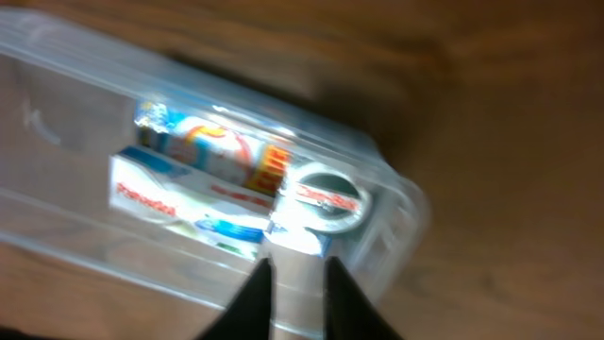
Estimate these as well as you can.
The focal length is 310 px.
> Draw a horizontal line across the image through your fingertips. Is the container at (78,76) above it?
Yes
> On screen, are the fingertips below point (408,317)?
No
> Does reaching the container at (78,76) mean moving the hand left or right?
Left
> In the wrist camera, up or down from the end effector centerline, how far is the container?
Up: 3.6 cm
